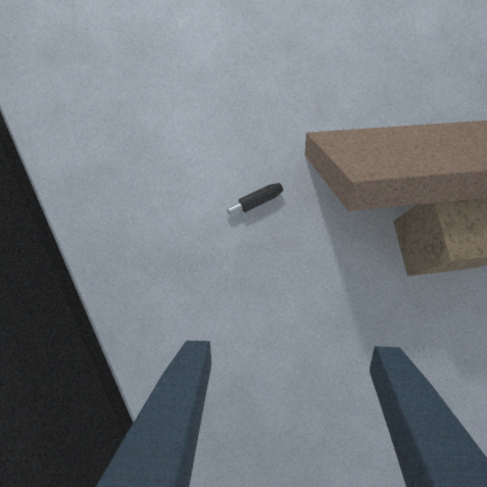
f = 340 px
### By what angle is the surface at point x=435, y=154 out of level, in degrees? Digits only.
40

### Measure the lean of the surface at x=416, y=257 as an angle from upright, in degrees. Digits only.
0

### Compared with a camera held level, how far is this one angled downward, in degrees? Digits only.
74

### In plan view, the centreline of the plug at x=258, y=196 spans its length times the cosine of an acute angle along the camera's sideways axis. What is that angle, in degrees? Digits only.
28

